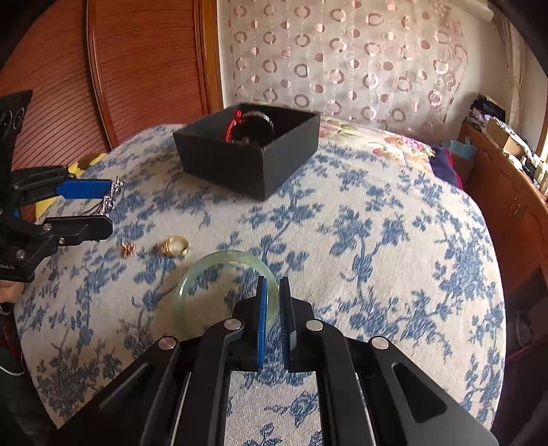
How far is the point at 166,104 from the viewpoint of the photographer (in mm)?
879

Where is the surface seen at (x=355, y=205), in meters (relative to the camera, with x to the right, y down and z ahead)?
(0.080, -0.025, 0.194)

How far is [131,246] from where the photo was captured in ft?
0.540

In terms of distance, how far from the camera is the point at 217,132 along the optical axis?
25.6cm

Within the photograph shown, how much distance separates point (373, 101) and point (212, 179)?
1937 millimetres

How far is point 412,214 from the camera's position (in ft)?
0.608

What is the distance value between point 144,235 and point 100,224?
0.073 metres

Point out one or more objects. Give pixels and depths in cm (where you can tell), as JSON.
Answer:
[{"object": "gold ring", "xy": [175, 245]}, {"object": "bed", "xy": [394, 241], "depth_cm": 16.3}, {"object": "green bangle", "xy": [192, 278]}]

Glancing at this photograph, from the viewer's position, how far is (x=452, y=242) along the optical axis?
15.8 centimetres

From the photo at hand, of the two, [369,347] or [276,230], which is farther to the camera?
[276,230]

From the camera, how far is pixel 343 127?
1.061 m

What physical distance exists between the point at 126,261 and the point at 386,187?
0.279 meters

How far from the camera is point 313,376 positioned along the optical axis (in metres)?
0.099

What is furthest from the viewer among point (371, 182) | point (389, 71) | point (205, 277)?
point (389, 71)

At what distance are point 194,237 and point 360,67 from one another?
199.2cm

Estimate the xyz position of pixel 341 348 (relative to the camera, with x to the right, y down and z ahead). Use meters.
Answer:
(0.024, 0.042, 0.064)

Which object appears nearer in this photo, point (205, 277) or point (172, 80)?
point (205, 277)

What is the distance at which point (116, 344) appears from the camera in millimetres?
105
